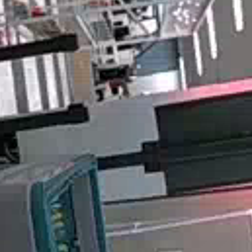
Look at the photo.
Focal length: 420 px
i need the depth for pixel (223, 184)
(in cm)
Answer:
It's 165.8 centimeters away.
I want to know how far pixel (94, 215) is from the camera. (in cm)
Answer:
58.9 centimeters or so.
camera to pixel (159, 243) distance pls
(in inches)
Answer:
90.1 inches from the camera.
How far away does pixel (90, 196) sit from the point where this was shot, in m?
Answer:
About 0.587 meters.
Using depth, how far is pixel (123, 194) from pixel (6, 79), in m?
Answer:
approx 1.877 meters
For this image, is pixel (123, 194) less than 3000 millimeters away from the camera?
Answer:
Yes
